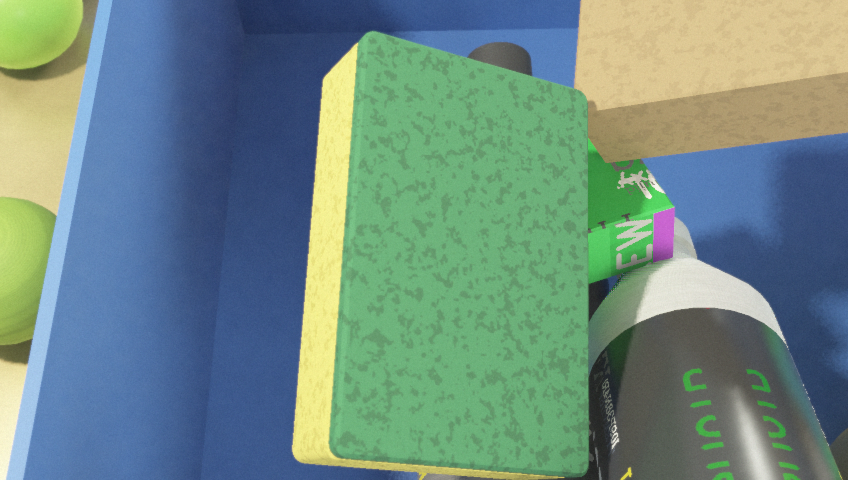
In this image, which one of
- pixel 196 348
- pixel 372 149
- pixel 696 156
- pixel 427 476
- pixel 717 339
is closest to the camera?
pixel 372 149

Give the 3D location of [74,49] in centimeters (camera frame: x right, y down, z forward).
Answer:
(-18.0, -9.8, 50.2)

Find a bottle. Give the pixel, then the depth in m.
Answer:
(697,380), 0.265 m

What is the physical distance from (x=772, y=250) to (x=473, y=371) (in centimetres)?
23.4

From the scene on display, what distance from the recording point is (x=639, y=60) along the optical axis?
29.6 cm

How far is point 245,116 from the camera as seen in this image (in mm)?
476

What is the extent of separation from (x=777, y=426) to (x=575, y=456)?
0.172 feet

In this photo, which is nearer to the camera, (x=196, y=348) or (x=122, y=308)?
(x=122, y=308)

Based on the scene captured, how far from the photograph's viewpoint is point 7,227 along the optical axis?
1.270 ft

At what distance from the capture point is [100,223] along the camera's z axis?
0.278m

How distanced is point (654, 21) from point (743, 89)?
39 millimetres

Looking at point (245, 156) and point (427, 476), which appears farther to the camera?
point (245, 156)

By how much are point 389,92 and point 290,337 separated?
18.4cm

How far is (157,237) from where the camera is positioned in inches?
13.21

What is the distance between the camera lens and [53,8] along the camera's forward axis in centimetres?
46.1

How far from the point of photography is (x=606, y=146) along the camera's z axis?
31.7cm

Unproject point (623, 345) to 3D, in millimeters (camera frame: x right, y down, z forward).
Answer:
(60, 32, 292)

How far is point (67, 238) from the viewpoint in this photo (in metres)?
0.253
